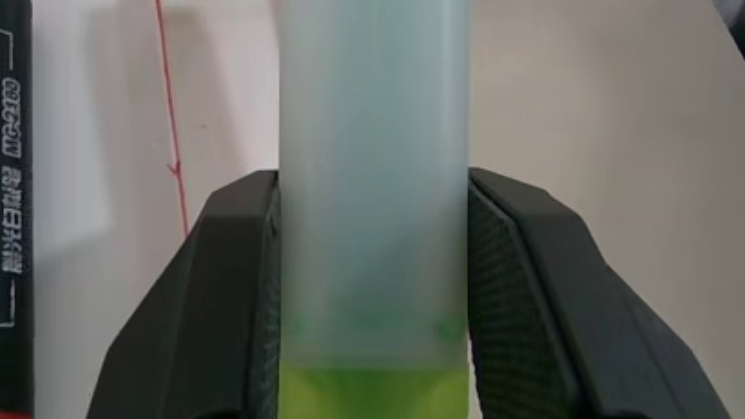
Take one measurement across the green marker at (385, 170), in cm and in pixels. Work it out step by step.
True span ≈ 2.4 cm
Edges: (279, 169), (466, 172)
Span in pixels = √((466 - 279)² + (172 - 169)²) = 187 px
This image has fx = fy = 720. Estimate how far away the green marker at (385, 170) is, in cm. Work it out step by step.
Depth = focal length · true span / span in pixels = 720 · 2.4 / 187 = 9.2 cm
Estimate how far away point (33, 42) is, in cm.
16.0
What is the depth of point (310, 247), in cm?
8.9
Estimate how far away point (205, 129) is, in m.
0.149
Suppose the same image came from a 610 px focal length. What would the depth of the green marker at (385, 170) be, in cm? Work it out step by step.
Depth = focal length · true span / span in pixels = 610 · 2.4 / 187 = 7.8 cm
